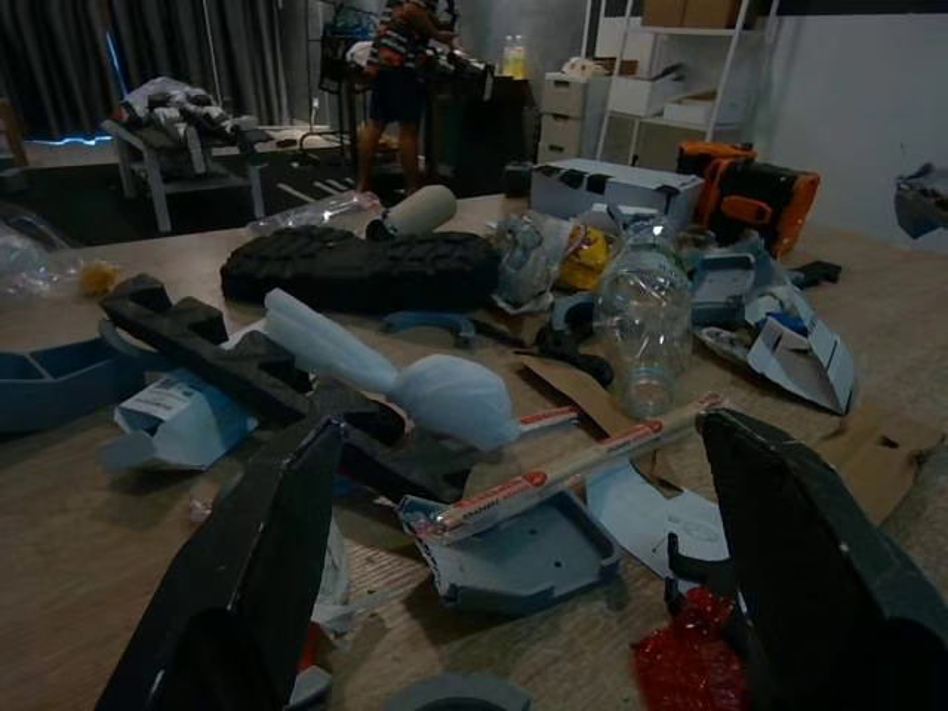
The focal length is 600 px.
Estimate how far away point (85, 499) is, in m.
0.256
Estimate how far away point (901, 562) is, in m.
0.067
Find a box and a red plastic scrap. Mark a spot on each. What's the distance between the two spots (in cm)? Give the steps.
Box: at (565, 191), depth ~ 66.5 cm
Red plastic scrap: at (689, 670), depth ~ 19.5 cm
Gap in the image plane ~ 28.0 cm
Depth gap = 66.5 - 19.5 = 47.0 cm
Straight-line distance = sqrt(gap in the image plane**2 + depth gap**2) = sqrt(28.0**2 + 47.0**2) = 54.7 cm
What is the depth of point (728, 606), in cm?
21.3
